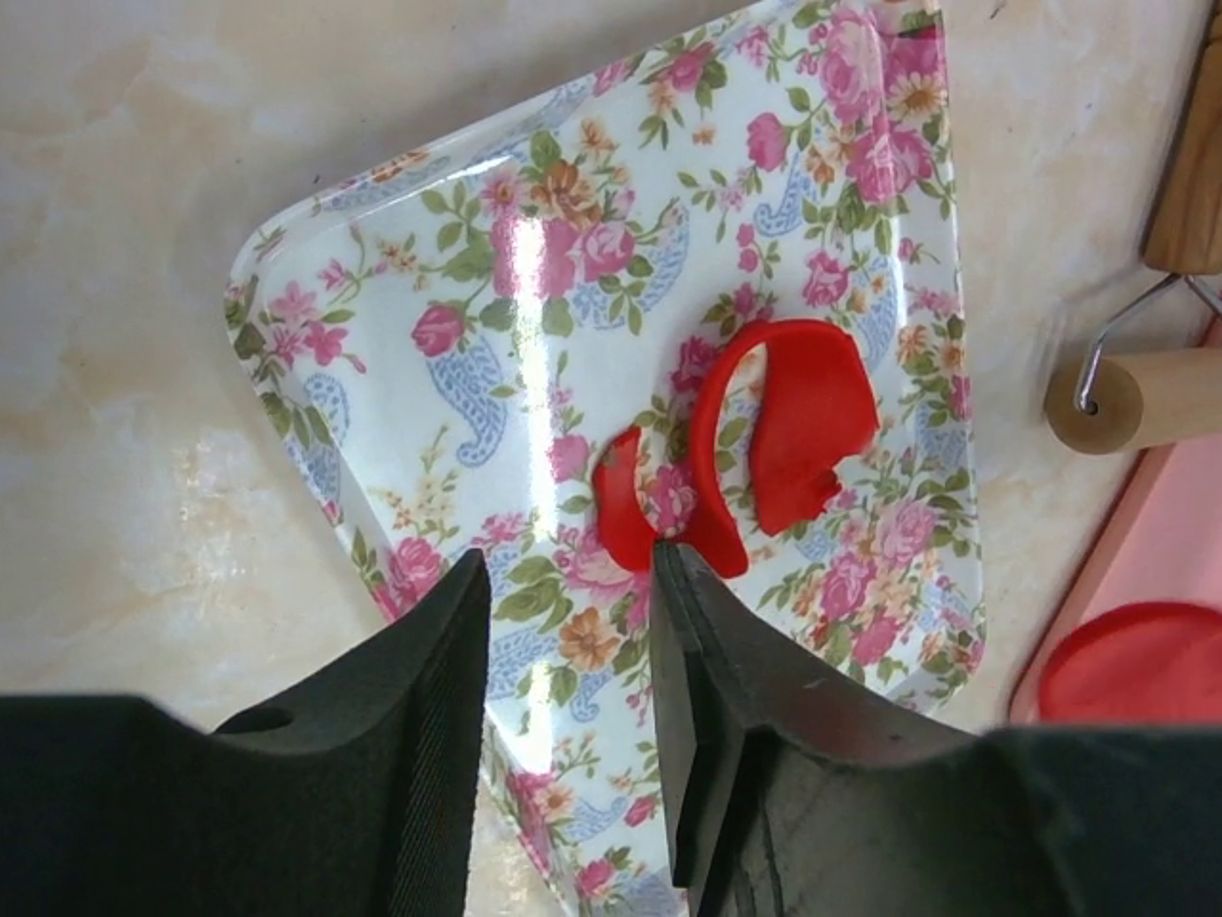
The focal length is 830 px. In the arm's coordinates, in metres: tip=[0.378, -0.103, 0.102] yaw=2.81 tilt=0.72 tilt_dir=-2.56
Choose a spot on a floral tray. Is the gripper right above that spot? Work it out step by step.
Floral tray: pixel (485, 306)
Spot straight below the gripper: (429, 442)
Offset right in the picture ≈ 0.016 m
Offset up in the picture ≈ 0.035 m
Picture right, in the arm's axes = (cos(yaw), sin(yaw)) = (cos(2.81), sin(2.81)) = (-0.946, 0.326)
Picture up, in the arm's axes = (-sin(yaw), cos(yaw)) = (-0.326, -0.946)
Move = offset right × picture right + offset up × picture up = 0.016 × (-0.946, 0.326) + 0.035 × (-0.326, -0.946) = (-0.027, -0.028) m
Goal = tip + move = (0.378, -0.103) + (-0.027, -0.028) = (0.351, -0.131) m
Length of the move = √((-0.027)² + (-0.028)²) = 0.039 m
Lined up (within 0.02 m)? 0.039 ≥ 0.02, so no
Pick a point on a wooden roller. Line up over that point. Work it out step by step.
Wooden roller: pixel (1171, 396)
Spot straight below the gripper: (429, 442)
Offset right in the picture ≈ 0.294 m
Offset up in the picture ≈ -0.013 m (measured in the arm's xy plane; from this camera angle, the point appears above the landing spot)
Picture right, in the arm's axes = (cos(yaw), sin(yaw)) = (cos(2.81), sin(2.81)) = (-0.946, 0.326)
Picture up, in the arm's axes = (-sin(yaw), cos(yaw)) = (-0.326, -0.946)
Move = offset right × picture right + offset up × picture up = 0.294 × (-0.946, 0.326) + (-0.013) × (-0.326, -0.946) = (-0.274, 0.108) m
Goal = tip + move = (0.378, -0.103) + (-0.274, 0.108) = (0.104, 0.005) m
Length of the move = √((-0.274)² + 0.108²) = 0.295 m
Already lined up (within 0.02 m)? 0.295 ≥ 0.02, so no
